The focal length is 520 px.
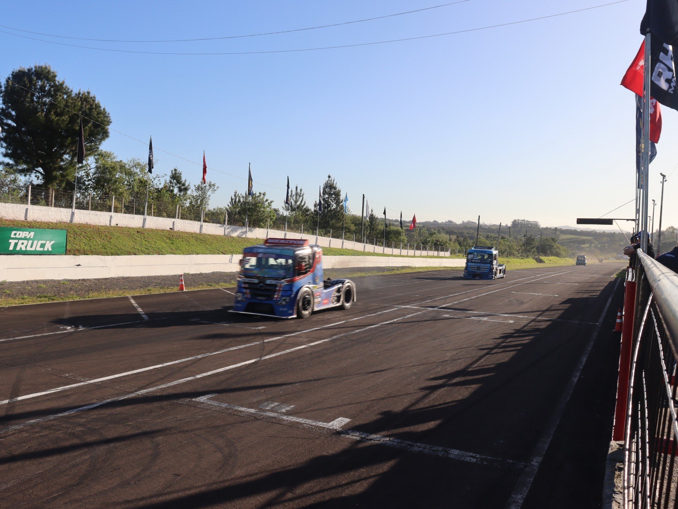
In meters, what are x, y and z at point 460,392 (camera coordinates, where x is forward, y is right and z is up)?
(8.74, 2.05, -2.32)

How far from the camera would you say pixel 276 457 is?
5.90 m

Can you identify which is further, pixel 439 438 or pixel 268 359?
pixel 268 359

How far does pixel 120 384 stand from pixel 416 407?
191 inches

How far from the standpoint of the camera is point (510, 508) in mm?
5045

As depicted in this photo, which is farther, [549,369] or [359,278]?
[359,278]

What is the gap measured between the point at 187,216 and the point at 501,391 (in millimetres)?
38842

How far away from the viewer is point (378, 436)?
667 centimetres

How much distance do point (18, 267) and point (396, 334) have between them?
54.5ft

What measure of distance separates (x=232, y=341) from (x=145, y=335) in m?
2.22

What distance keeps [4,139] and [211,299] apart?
136ft

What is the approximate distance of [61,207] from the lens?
108 feet

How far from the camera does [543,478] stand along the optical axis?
225 inches

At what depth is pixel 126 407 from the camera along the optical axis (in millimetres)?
7383

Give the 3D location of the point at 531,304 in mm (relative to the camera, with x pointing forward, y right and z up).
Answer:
(22783, 8477, -2181)

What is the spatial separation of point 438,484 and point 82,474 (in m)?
3.70

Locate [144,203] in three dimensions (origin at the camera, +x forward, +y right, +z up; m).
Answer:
(40.52, -15.36, 4.05)

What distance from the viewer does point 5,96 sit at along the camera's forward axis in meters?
48.8

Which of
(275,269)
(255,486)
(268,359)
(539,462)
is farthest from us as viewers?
(275,269)

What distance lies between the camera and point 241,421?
7.00 metres

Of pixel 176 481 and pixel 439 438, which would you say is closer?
pixel 176 481

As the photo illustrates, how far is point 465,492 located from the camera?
17.4ft

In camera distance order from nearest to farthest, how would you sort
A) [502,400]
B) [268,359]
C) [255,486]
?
[255,486] → [502,400] → [268,359]
